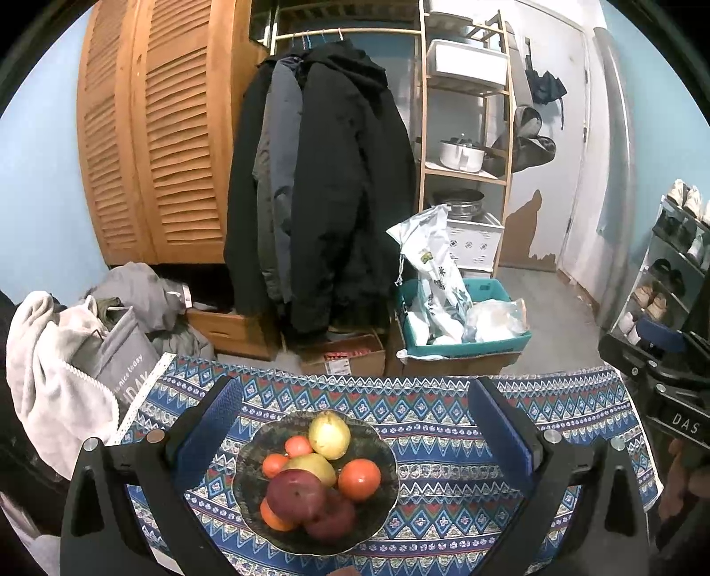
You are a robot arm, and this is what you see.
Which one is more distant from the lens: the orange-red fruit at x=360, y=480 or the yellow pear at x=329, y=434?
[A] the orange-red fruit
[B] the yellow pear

B

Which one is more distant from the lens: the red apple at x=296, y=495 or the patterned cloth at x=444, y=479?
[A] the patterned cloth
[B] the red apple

A

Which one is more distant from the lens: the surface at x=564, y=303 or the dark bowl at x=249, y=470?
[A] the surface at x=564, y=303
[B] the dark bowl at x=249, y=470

A

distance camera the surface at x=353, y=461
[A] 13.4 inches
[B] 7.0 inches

A

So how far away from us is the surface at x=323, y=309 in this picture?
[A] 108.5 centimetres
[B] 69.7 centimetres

B

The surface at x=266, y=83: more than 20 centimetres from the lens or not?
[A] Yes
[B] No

A

